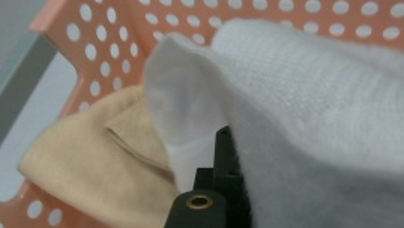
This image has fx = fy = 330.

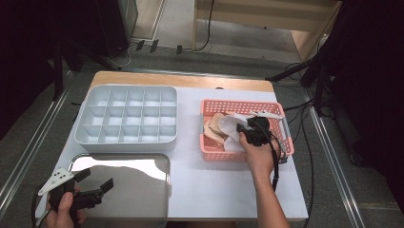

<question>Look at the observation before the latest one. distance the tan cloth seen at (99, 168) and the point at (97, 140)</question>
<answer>16 millimeters</answer>
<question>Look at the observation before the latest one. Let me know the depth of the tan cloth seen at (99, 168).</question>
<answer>171 millimeters</answer>
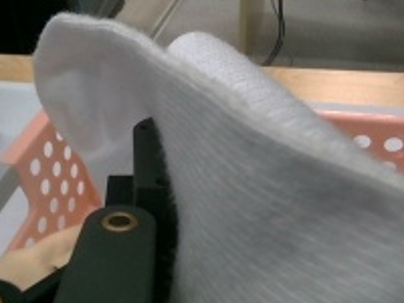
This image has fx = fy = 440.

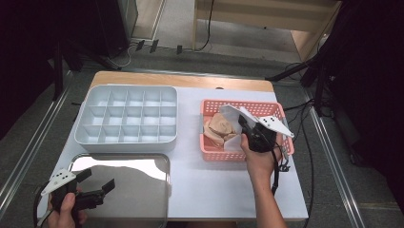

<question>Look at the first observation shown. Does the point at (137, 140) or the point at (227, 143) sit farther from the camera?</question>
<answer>the point at (137, 140)</answer>
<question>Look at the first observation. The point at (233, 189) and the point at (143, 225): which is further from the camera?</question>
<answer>the point at (143, 225)</answer>
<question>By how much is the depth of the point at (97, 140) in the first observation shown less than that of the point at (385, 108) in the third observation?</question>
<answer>211 millimeters</answer>
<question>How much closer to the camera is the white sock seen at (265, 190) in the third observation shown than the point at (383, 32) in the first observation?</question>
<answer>111 millimeters</answer>
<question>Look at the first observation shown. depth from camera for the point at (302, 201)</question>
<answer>69 millimeters</answer>
